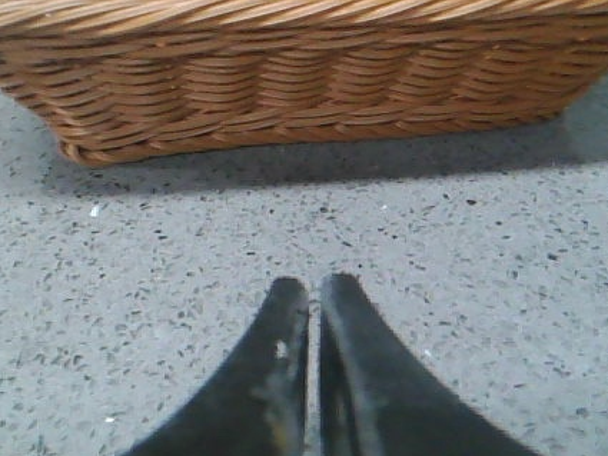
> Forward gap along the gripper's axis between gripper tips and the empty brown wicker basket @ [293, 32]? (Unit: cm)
Approx. 8.9 centimeters
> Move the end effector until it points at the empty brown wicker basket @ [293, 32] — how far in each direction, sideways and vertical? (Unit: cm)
0.3 centimeters to the left, then 3.8 centimeters up
